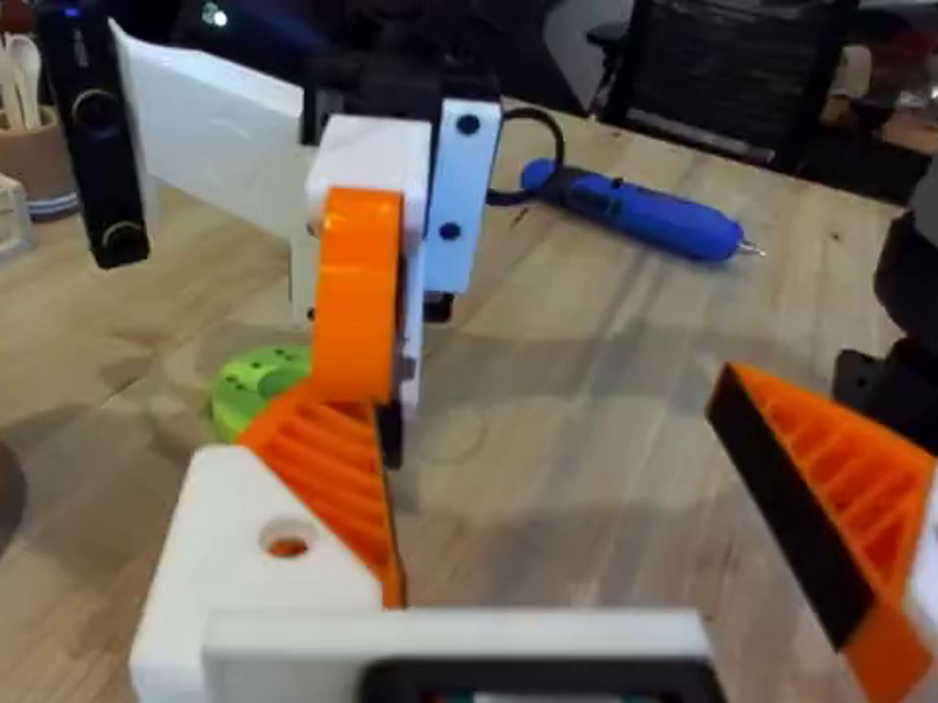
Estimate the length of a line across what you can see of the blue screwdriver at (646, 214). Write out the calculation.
Physical span: about 23.7 cm
Opposite edges: (522, 173), (764, 254)
Span in pixels = sqrt((764 - 522)^2 + (254 - 173)^2) = 255 px
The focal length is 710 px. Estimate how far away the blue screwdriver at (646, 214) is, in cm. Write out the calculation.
Depth = focal length * physical span / span in pixels = 710 * 23.7 / 255 = 66.0 cm
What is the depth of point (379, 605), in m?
0.096
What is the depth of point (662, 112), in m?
1.716
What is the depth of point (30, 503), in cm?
34.6
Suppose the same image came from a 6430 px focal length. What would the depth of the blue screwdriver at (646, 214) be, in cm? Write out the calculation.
Depth = focal length * physical span / span in pixels = 6430 * 23.7 / 255 = 597.6 cm
